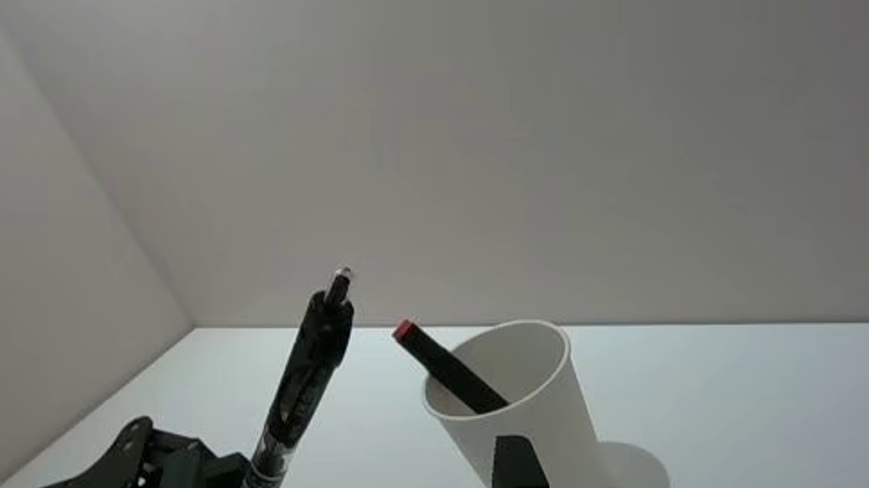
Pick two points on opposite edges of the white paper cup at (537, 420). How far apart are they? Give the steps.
Real size ≈ 7.2 cm
Opposite edges: (456, 445), (585, 407)
Apparent size = √((585 − 456)² + (445 − 407)²) = 134 px
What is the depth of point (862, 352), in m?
0.43
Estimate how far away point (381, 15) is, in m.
0.55
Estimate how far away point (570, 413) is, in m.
0.37
